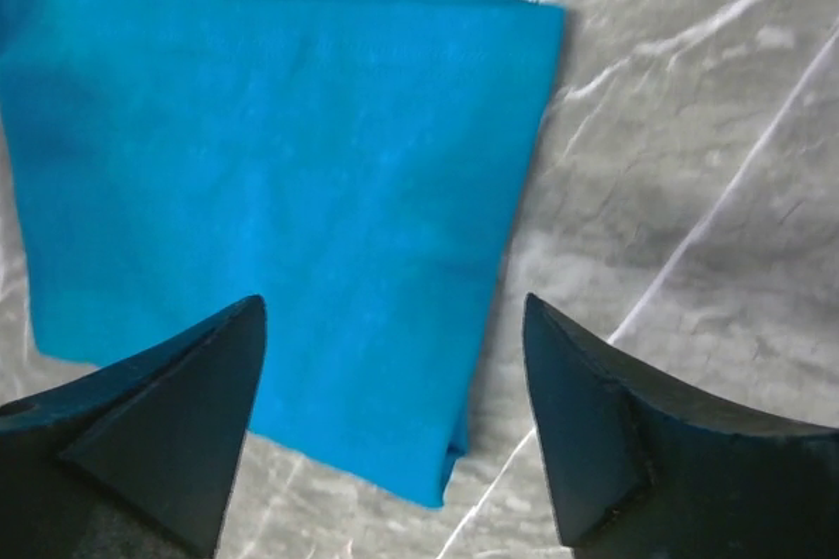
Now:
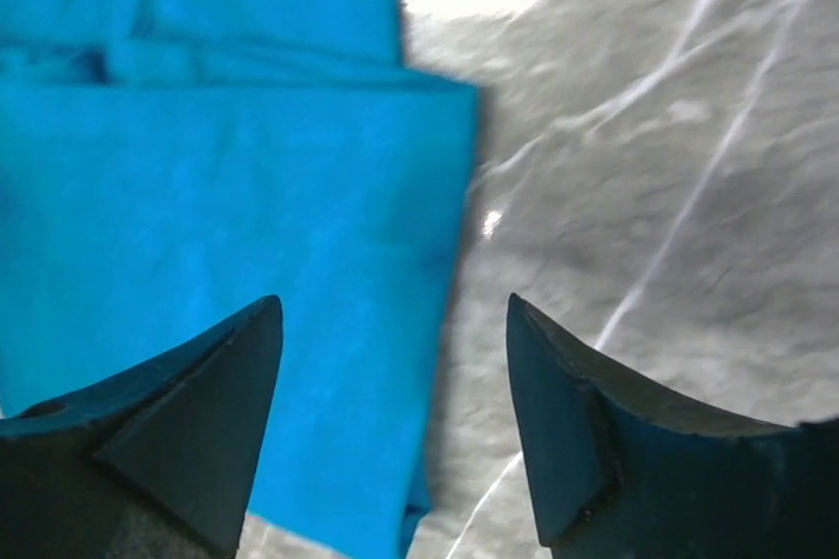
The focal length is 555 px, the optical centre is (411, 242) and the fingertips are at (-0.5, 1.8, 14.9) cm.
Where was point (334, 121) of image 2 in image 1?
[414, 40]
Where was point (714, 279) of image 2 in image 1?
[785, 211]
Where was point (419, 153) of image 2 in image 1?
[499, 74]
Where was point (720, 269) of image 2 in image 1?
[791, 201]
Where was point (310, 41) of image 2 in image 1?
out of view
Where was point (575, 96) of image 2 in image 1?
[661, 21]
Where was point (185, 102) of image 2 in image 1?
[262, 13]
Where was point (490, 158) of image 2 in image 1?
[569, 83]
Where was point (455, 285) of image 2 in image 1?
[518, 214]
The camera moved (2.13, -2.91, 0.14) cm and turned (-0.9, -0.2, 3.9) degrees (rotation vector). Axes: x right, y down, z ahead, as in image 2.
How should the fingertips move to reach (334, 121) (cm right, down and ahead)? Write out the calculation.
Same point in image 1: (414, 40)
Lens distortion: small
Corrected for the turn = (414, 40) rotated by (0.9, 0.2, -3.9) degrees = (402, 30)
Shift in y = 30 − 121 = -91 px
Pixels from centre = 30 − 242 = -212 px
Depth = (focal length × move down − pixels from centre × move ahead) / shift = (555 × (-2.91) − (-212) × 0.14) / (-91) = (-1615.05 − (-29.68)) / (-91) = -1585.37 / (-91) = 17.4 cm
Right of the camera = (x − centre x) × depth / focal length = (334 − 411) × 17.4 / 555 = -2.4 cm
Down from the camera = (y − centre y) × depth / focal length = (121 − 242) × 17.4 / 555 = -3.8 cm
From the fingertips = (right, down, depth) − fingertips = (-2.4, -3.8, 17.4) − (-0.5, 1.8, 14.9) = (-1.9, -5.6, 2.5) cm
Would the fingertips close on that exact spot? no
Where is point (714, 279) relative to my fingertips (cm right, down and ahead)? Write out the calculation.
Same point in image 1: (785, 211)
Lens distortion: small
Corrected for the turn = (785, 211) rotated by (0.9, 0.2, -3.9) degrees = (785, 177)
Shift in y = 177 − 279 = -102 px
Pixels from centre = 177 − 242 = -65 px
Depth = (focal length × move down − pixels from centre × move ahead) / shift = (555 × (-2.91) − (-65) × 0.14) / (-102) = (-1615.05 − (-9.1)) / (-102) = -1605.95 / (-102) = 15.7 cm
Right of the camera = (x − centre x) × depth / focal length = (714 − 411) × 15.7 / 555 = 8.6 cm
Down from the camera = (y − centre y) × depth / focal length = (279 − 242) × 15.7 / 555 = 1.0 cm
From the fingertips = (right, down, depth) − fingertips = (8.6, 1.0, 15.7) − (-0.5, 1.8, 14.9) = (9.1, -0.8, 0.8) cm
Would the fingertips close on that exact spot? no
